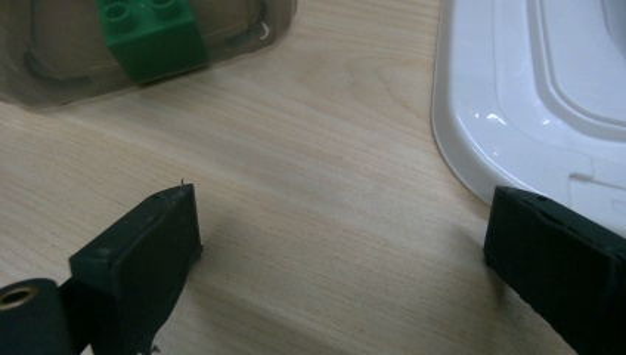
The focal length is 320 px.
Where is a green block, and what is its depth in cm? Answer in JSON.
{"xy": [152, 37], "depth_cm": 11.4}
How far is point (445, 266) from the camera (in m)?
0.095
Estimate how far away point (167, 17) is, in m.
0.113
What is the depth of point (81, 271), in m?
0.053
